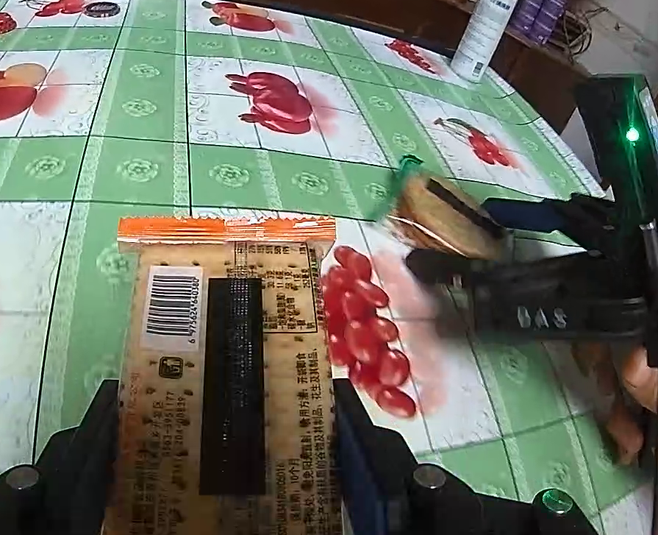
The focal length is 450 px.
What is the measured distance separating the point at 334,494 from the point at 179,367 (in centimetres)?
4.8

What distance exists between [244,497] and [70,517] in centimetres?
3.9

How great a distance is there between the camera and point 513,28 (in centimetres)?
122.8

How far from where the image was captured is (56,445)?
75 mm

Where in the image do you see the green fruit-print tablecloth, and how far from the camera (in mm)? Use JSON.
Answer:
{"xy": [115, 121], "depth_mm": 249}

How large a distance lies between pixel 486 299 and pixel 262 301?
11.3 cm

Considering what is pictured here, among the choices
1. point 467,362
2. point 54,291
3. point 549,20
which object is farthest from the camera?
point 549,20

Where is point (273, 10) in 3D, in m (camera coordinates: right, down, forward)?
(-0.050, -0.301, 0.470)

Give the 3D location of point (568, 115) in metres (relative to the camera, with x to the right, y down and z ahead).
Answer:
(0.919, -0.544, 1.449)

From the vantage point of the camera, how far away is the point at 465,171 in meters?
0.35

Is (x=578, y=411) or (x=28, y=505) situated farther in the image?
(x=578, y=411)

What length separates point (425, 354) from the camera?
0.21 meters

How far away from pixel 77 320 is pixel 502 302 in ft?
0.59

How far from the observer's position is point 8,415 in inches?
4.91

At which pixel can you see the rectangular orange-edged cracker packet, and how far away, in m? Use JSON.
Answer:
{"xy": [226, 415], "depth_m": 0.099}

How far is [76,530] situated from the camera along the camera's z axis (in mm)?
60

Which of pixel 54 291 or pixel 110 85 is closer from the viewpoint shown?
pixel 54 291

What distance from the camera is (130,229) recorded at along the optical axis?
129 millimetres

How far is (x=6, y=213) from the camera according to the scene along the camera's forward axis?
0.18 metres
